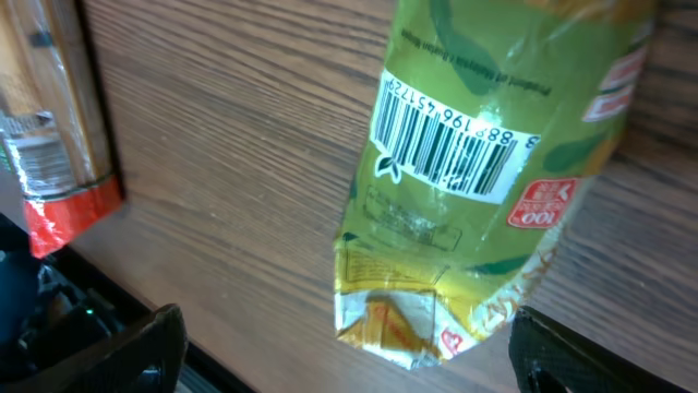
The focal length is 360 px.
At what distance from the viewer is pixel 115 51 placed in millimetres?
216

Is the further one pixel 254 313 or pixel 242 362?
pixel 242 362

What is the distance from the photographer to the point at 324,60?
0.474ft

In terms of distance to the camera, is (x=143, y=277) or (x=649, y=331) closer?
(x=649, y=331)

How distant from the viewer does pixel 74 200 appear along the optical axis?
0.834 ft

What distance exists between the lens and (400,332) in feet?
0.397

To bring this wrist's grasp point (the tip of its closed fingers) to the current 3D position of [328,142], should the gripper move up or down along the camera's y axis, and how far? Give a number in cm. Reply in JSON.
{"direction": "up", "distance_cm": 5.9}

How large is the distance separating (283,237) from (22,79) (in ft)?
0.577

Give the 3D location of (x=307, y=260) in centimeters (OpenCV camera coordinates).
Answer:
(-2.3, 3.9, 20.9)

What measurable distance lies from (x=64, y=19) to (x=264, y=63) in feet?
0.454

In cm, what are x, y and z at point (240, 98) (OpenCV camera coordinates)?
(-5.3, -4.9, 17.8)

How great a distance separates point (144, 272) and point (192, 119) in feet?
0.740

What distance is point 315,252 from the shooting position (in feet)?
0.663

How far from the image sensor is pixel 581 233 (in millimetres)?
123

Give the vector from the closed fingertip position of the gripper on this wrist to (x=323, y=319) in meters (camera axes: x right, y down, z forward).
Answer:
(-0.014, 0.045, 0.133)

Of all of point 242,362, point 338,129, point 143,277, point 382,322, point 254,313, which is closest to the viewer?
point 382,322

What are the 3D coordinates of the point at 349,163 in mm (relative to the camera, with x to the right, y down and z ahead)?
(2, -14, 161)

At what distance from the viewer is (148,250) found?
1.069 feet

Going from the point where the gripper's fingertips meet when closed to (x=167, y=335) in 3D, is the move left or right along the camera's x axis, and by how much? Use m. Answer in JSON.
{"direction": "left", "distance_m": 0.044}

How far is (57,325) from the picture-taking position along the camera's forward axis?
14.55 inches

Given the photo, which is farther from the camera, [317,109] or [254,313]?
[254,313]

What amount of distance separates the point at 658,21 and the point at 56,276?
0.568m

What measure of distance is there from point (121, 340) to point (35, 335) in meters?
0.411

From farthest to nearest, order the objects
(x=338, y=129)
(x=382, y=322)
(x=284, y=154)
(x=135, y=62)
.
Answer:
(x=135, y=62) → (x=284, y=154) → (x=338, y=129) → (x=382, y=322)

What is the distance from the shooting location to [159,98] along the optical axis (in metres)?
0.213

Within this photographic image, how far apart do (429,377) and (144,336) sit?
6.65 inches

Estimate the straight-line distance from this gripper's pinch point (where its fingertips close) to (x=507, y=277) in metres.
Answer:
0.046
